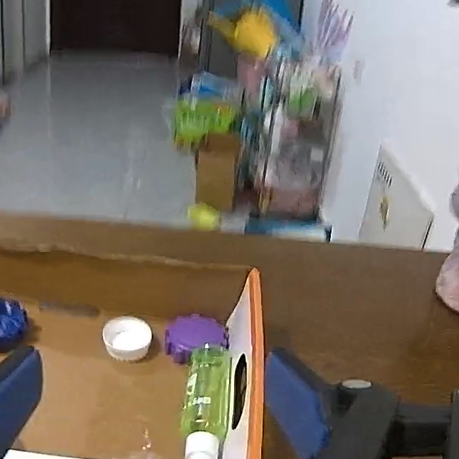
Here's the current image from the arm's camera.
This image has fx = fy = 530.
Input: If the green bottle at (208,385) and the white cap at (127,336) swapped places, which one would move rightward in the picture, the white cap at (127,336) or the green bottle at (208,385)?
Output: the white cap
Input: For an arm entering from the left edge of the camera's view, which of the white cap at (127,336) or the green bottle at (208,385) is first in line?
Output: the white cap
